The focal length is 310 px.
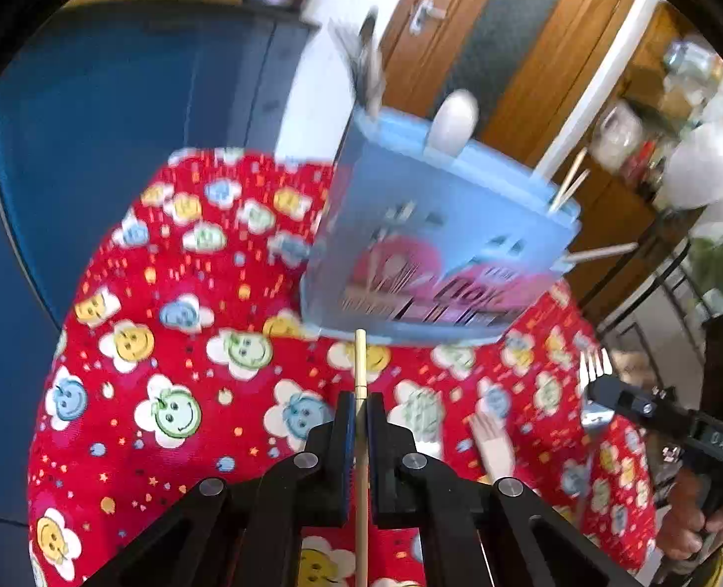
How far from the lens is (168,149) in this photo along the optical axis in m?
0.523

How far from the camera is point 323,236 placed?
0.187 meters

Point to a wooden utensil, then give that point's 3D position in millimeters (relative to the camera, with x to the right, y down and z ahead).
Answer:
(494, 448), at (90, 102, 173)

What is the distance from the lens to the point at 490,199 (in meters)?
0.138

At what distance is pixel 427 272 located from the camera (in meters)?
0.174

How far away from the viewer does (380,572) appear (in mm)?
109

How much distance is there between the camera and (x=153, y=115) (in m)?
0.412

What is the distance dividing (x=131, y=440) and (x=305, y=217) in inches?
9.60

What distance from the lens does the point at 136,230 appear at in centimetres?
21.5

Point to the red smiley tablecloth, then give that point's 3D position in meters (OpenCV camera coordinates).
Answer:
[171, 377], at (-0.105, 0.044, 0.142)

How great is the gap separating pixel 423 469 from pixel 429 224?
11.5 cm

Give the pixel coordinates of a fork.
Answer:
(593, 366)

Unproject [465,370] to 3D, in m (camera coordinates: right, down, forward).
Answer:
(0.077, 0.056, 0.214)

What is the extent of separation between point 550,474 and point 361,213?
0.238 meters

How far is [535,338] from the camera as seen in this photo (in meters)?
0.296

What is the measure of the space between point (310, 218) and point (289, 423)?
0.669 ft

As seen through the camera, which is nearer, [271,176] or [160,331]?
[160,331]

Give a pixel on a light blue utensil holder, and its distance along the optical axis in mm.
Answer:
(438, 248), 161 mm

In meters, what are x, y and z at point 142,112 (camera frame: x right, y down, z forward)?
(-0.390, -0.339, 0.374)

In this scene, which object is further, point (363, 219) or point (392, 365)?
point (392, 365)

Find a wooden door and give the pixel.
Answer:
[533,69]

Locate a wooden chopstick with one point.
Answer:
(361, 362)
